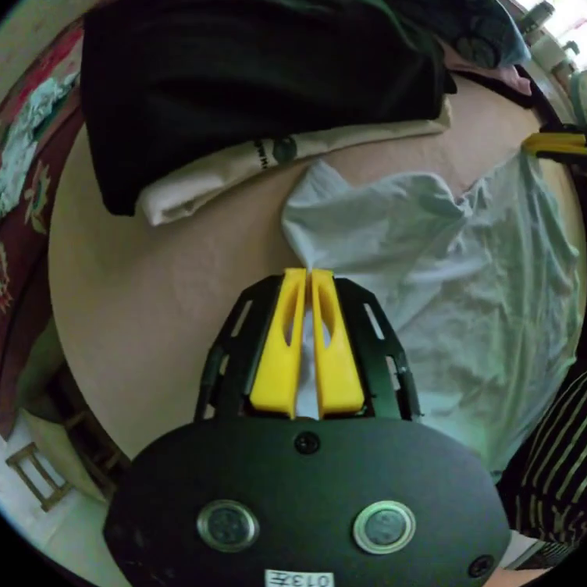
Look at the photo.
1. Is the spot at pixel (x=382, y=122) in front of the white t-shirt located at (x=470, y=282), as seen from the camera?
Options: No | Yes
Yes
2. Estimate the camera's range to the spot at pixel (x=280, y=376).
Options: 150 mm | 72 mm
72 mm
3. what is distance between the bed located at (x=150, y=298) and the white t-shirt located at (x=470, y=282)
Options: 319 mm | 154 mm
319 mm
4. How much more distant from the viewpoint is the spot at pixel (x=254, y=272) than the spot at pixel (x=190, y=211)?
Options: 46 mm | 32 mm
32 mm
